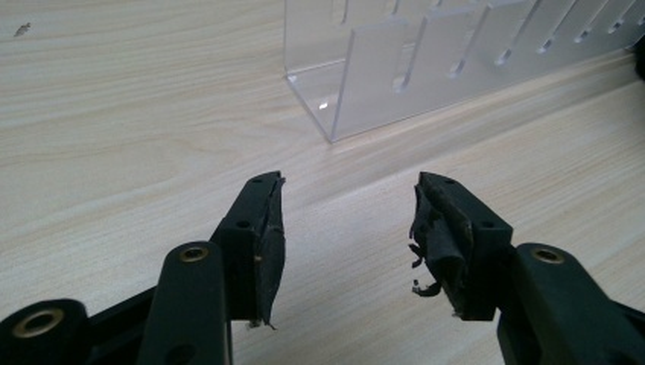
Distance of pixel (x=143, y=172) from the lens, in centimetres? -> 16 centimetres
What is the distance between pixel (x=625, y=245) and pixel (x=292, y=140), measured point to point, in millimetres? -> 183 millimetres
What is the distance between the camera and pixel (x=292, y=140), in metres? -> 0.19 metres
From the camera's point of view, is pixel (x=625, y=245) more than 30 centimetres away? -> no
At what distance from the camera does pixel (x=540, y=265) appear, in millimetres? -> 65 millimetres
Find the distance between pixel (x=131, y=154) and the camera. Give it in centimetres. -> 17 centimetres
